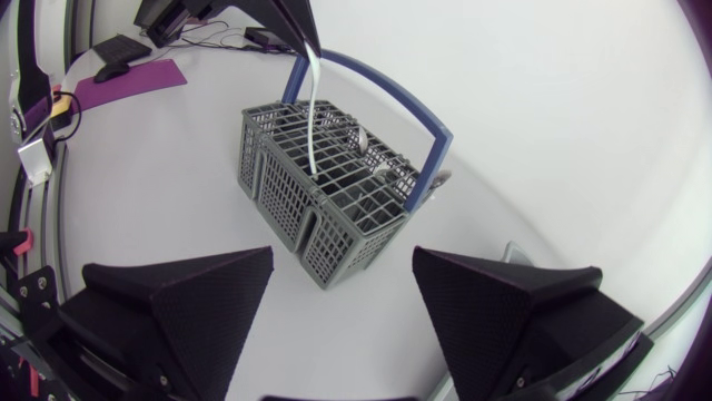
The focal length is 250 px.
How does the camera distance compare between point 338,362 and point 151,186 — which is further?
point 151,186

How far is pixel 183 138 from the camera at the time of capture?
0.381 m

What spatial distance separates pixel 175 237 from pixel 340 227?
0.208 metres

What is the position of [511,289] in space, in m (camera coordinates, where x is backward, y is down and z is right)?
(-0.049, 0.025, 0.041)

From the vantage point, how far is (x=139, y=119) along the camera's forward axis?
1.215ft

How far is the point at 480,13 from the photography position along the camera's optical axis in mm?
510

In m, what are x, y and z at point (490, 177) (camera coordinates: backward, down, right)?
(-0.662, -0.030, 0.426)

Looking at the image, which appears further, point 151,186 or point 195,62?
point 195,62

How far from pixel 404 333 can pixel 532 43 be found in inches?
28.31

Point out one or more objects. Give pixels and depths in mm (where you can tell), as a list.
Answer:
- blue handle (389, 87): 217 mm
- basket (334, 212): 216 mm
- slim white utensil (310, 118)

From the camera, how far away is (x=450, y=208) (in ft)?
1.647

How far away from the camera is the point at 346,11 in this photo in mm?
792

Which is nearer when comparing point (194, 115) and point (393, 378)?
point (393, 378)

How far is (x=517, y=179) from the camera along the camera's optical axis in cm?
60.4

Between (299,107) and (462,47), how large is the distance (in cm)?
55.3

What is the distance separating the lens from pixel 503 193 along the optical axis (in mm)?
645

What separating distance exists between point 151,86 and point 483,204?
2.935 feet

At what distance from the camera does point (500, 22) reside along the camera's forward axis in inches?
19.06
